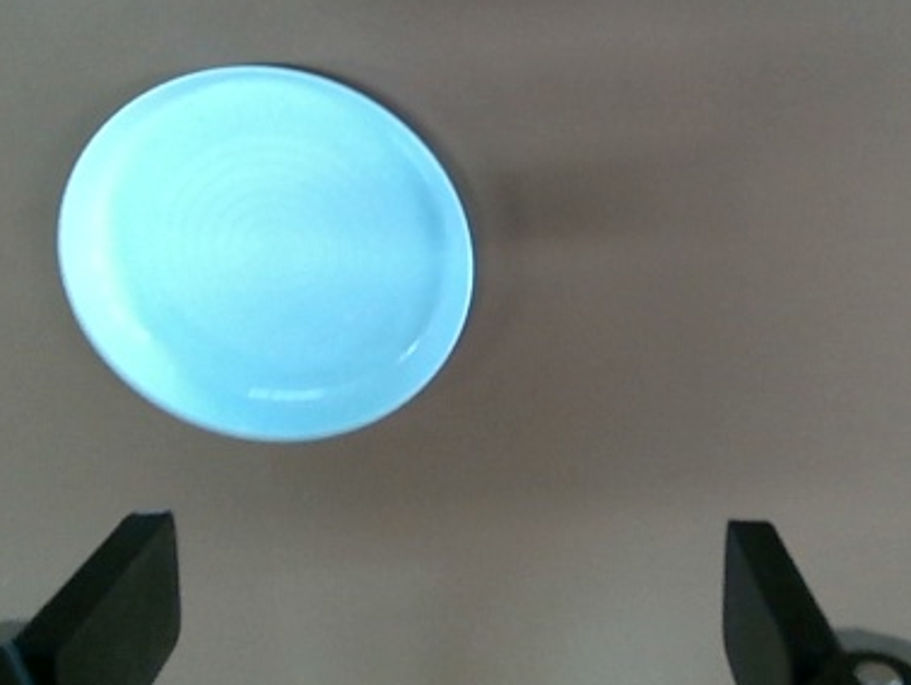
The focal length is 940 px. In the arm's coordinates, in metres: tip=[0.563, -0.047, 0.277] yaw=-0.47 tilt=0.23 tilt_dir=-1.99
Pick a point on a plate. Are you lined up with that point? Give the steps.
Plate: at (266, 237)
Going straight down, the gripper lands at: (483, 130)
Gap right in the picture ≈ -0.103 m
Gap up in the picture ≈ -0.050 m
Picture right, in the arm's axes = (cos(yaw), sin(yaw)) = (cos(-0.47), sin(-0.47)) = (0.892, -0.453)
Picture up, in the arm's axes = (-sin(yaw), cos(yaw)) = (0.453, 0.892)
Move = gap right · picture right + gap up · picture up = -0.103 · (0.892, -0.453) + (-0.050) · (0.453, 0.892) = (-0.115, 0.002) m
New position = tip + move = (0.563, -0.047) + (-0.115, 0.002) = (0.448, -0.045) m
Length of the move = √((-0.115)² + 0.002²) = 0.115 m
Lined up (within 0.02 m)? 0.115 ≥ 0.02, so no
